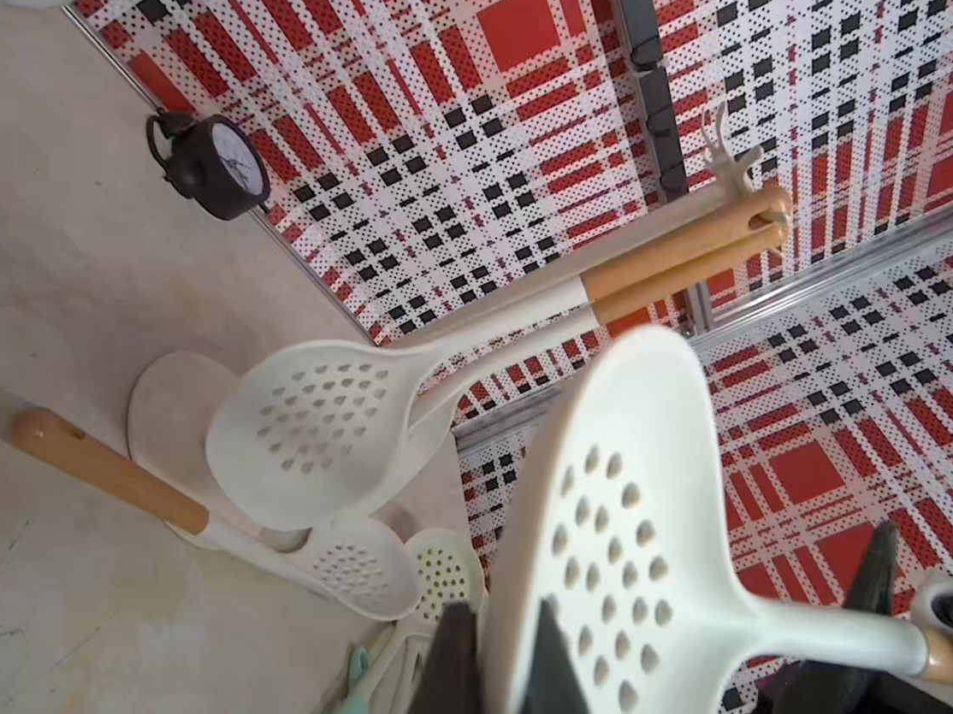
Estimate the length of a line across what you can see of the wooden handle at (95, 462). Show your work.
True size ≈ 12.4 cm
Edges: (13, 417), (207, 525)
Apparent size = √((207 - 13)² + (525 - 417)²) = 222 px
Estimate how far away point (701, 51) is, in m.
0.64
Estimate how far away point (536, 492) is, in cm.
9.3
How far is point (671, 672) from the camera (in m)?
0.15
